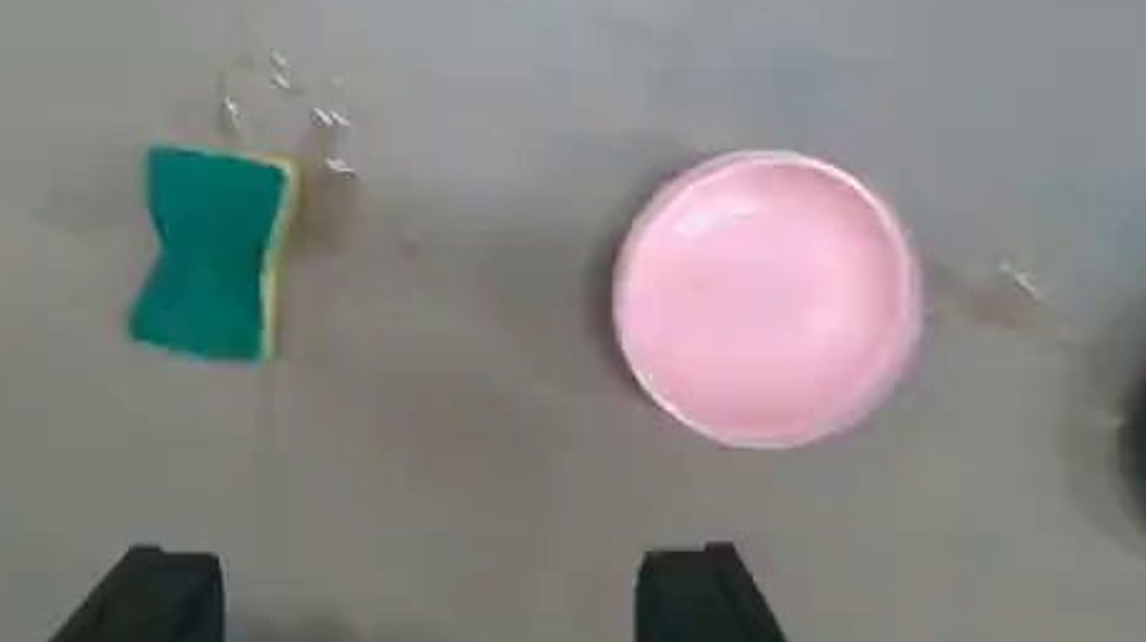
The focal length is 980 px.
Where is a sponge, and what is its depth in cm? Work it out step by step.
Location: (220, 210)
Edges: (200, 355), (224, 155)
Size in the image = √((224 − 200)² + (355 − 155)²) = 201 px
True size ≈ 9.9 cm
Depth = focal length × true size ÷ size in the image = 980 × 9.9 ÷ 201 = 48.3 cm
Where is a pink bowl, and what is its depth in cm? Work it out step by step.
Location: (769, 280)
Edges: (615, 299), (920, 299)
Size in the image = 920 − 615 = 305 px
True size ≈ 13.9 cm
Depth = focal length × true size ÷ size in the image = 980 × 13.9 ÷ 305 = 44.7 cm
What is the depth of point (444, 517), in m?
0.52
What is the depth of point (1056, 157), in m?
0.48
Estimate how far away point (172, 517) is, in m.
0.52
